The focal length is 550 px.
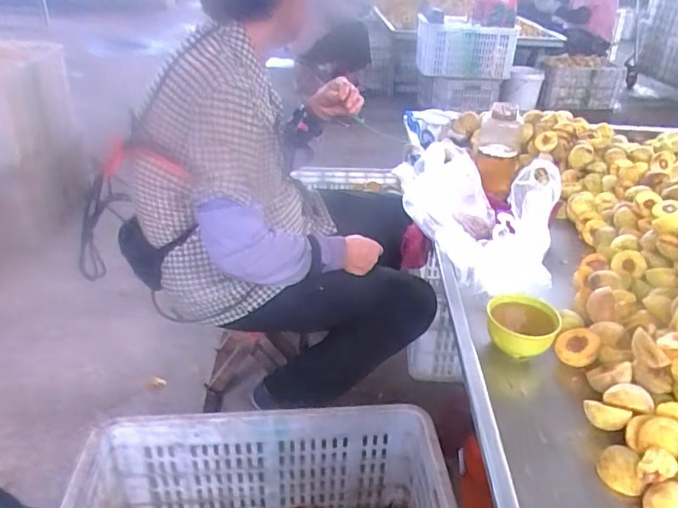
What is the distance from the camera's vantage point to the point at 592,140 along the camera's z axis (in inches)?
54.80

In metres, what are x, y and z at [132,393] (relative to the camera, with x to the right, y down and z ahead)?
(-0.461, 0.313, 1.263)

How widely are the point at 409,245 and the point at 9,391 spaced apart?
0.914 m

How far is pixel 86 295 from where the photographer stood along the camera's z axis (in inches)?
62.71

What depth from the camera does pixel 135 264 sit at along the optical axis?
3.408 ft

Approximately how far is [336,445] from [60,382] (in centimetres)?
71.6

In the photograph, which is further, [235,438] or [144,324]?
[144,324]

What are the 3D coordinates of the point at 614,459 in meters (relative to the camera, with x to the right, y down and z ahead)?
(0.330, 0.246, 0.631)

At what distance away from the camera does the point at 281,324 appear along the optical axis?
101.5cm

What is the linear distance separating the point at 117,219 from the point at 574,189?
3.403ft

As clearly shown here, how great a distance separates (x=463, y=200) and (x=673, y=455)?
25.04 inches

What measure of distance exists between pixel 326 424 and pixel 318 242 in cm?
30.2

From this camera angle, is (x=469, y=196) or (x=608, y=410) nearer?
(x=608, y=410)

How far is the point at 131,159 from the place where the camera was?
92.3 centimetres

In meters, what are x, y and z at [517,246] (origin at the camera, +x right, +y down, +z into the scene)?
(0.326, -0.014, 0.972)

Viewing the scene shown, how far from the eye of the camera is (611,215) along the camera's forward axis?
1118 millimetres

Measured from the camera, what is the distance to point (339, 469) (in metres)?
0.953

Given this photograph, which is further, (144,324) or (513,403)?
(144,324)

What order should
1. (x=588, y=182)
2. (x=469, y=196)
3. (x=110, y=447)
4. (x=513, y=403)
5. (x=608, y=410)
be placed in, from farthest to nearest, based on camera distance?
(x=588, y=182) > (x=469, y=196) > (x=110, y=447) > (x=513, y=403) > (x=608, y=410)

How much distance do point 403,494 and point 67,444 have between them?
2.284 ft

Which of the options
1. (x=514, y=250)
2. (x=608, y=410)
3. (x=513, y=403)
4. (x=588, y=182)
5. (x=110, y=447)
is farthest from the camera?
(x=588, y=182)

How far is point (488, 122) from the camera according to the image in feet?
4.179

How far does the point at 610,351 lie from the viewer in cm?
78.7
